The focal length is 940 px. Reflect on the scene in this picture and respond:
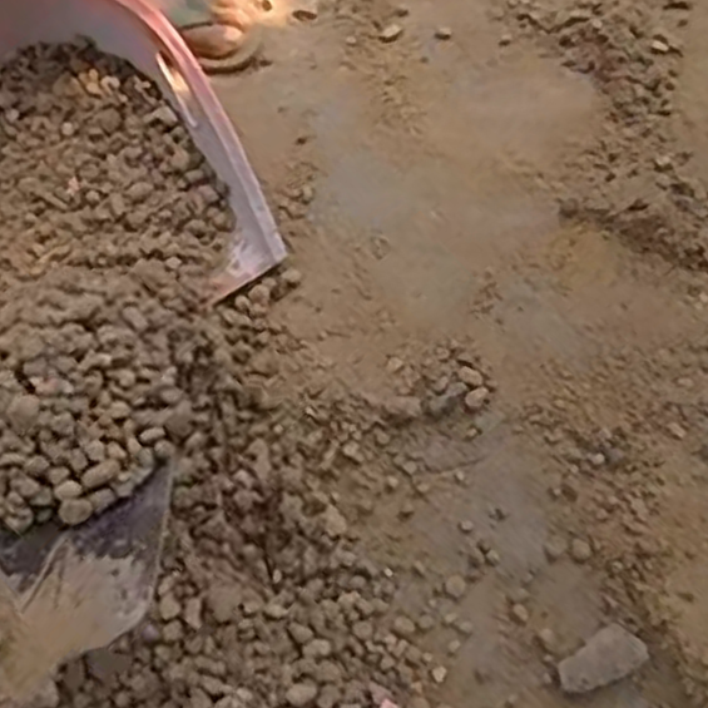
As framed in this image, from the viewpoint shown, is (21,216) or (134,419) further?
(21,216)

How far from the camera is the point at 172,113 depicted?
1013 mm

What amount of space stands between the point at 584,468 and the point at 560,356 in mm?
113

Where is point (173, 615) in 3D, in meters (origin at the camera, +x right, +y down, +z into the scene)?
(-0.165, 0.239, 0.875)

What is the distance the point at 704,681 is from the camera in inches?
33.06

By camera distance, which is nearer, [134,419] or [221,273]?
[134,419]

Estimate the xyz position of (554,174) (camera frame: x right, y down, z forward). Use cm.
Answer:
(21.2, -19.0, 98.3)

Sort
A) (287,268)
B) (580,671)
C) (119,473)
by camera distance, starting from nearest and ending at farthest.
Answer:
(119,473), (580,671), (287,268)

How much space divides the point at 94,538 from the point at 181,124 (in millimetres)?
474

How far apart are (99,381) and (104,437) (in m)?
0.051

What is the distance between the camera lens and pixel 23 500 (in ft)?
2.451

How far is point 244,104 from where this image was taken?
41.00 inches

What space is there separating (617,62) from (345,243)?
1.169 feet

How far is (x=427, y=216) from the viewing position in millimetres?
985

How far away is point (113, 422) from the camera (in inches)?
30.73

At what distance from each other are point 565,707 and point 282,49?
74.9 cm

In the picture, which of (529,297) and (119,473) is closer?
(119,473)

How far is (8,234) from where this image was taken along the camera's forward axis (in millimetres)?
1012

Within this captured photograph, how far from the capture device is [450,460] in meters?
0.936

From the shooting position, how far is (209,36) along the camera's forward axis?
1040 millimetres

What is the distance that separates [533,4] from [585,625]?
2.220ft

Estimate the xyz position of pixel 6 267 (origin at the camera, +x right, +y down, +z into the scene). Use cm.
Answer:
(-36.8, -9.2, 100.0)

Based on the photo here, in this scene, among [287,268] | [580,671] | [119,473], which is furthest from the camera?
[287,268]
